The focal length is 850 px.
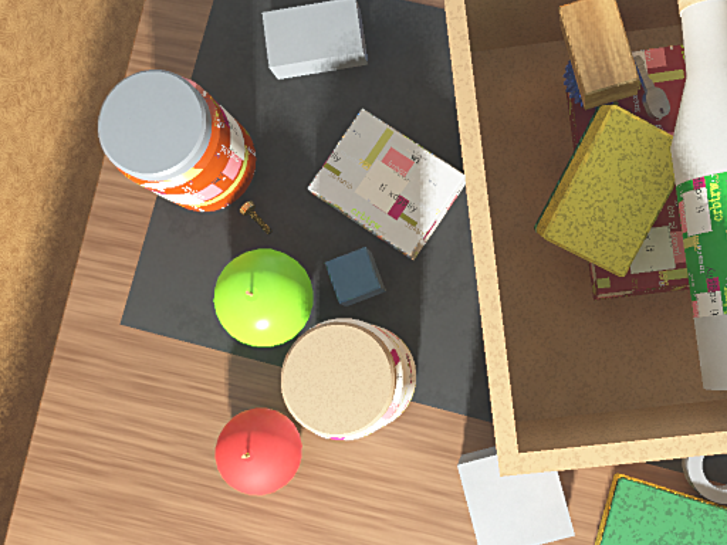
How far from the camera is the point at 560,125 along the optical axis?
630mm

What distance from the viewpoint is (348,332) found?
52.1 centimetres

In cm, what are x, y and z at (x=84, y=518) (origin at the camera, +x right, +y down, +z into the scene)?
(-20.7, 18.4, 65.6)

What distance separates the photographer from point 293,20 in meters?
0.65

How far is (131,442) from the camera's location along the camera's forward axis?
65.7 cm

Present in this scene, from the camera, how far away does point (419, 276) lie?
637 millimetres

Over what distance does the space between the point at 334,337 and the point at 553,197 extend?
16.2 cm

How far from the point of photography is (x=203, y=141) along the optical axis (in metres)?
0.56

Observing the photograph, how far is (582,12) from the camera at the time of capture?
507mm

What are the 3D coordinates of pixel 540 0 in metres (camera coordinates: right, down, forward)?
(0.118, -0.182, 0.564)

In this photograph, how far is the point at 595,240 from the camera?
51.2cm

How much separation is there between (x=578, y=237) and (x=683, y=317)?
0.476ft

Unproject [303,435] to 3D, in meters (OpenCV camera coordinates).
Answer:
(-0.044, 0.121, 0.638)

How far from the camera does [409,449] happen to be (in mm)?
625
